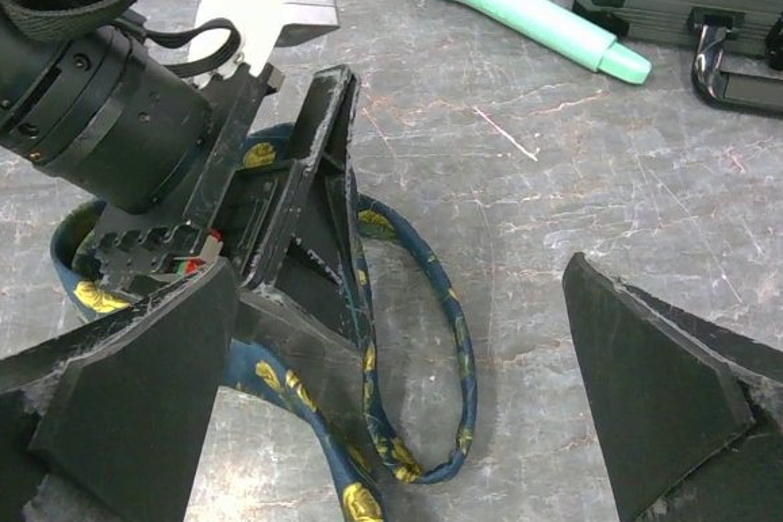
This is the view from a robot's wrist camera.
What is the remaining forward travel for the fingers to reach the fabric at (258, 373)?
approx. 5.4cm
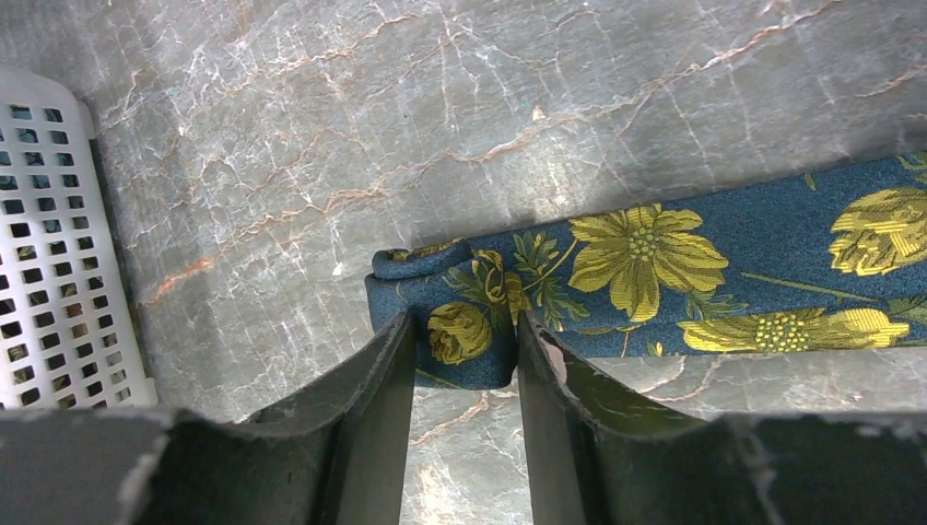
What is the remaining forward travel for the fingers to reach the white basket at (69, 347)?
approx. 3.3cm
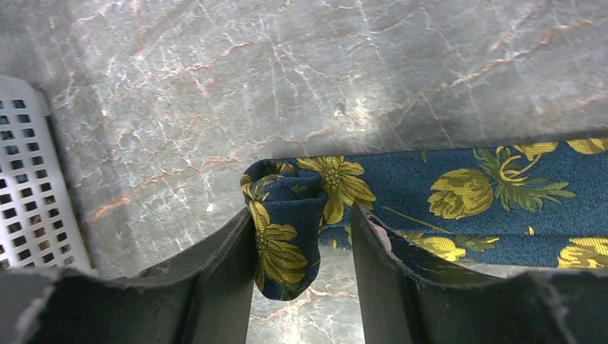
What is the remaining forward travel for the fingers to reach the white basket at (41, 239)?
approx. 2.7cm
